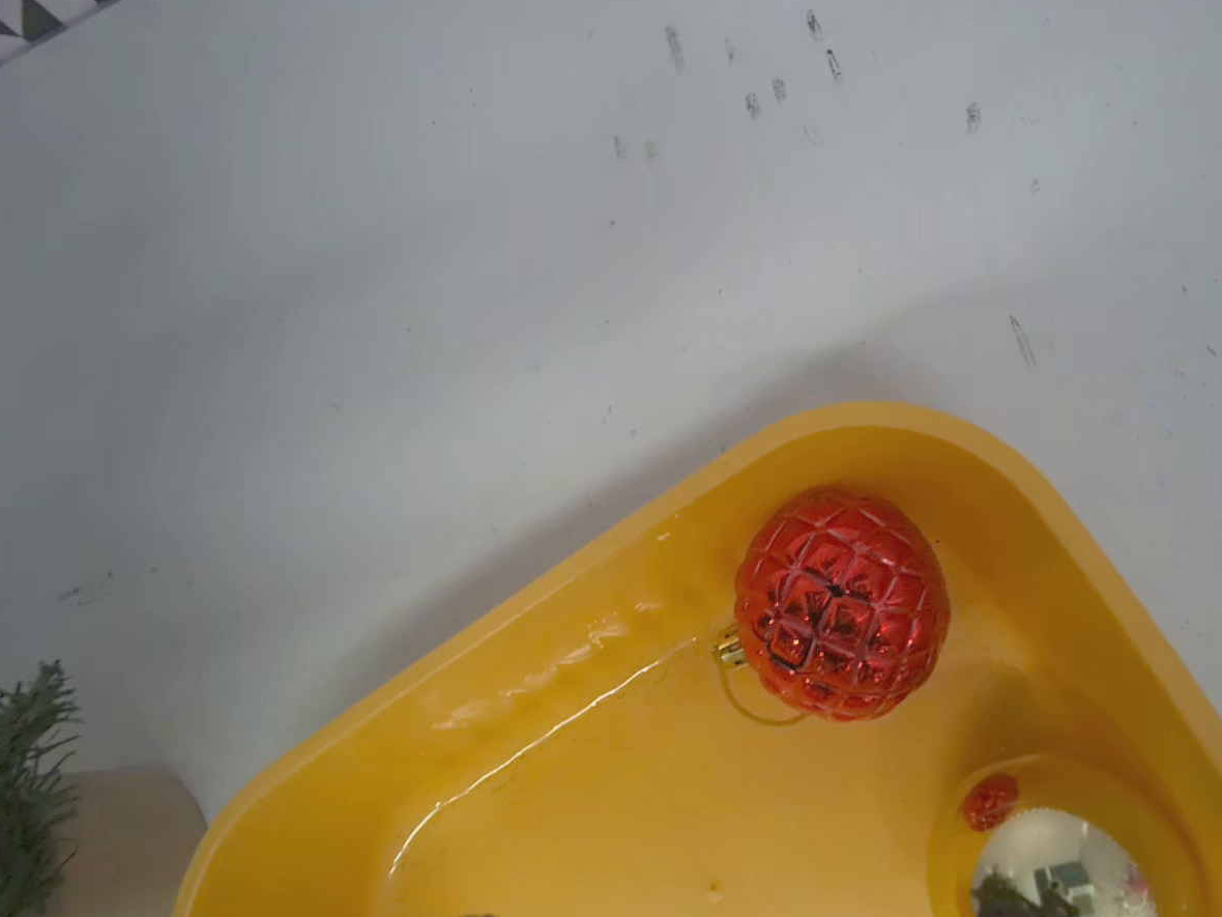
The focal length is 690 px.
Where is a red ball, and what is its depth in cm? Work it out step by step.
Location: (845, 611)
Opposite edges: (763, 528), (920, 685)
Span in pixels = √((920 - 763)² + (685 - 528)²) = 222 px
Real span ≈ 5.2 cm
Depth = focal length × real span / span in pixels = 690 × 5.2 / 222 = 16.2 cm
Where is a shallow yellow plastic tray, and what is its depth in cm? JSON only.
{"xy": [707, 865], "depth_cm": 20.6}
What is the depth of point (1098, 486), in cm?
20.7
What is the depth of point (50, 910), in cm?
19.6
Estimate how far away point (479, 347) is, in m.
0.264
